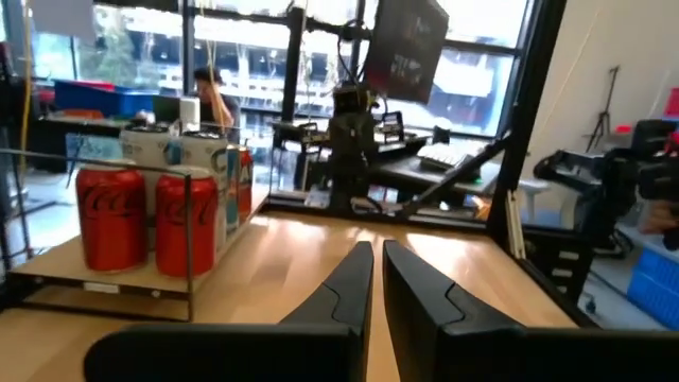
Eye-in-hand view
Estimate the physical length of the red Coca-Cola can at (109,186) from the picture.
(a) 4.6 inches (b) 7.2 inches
a
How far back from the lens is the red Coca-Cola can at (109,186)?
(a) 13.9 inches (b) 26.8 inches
a
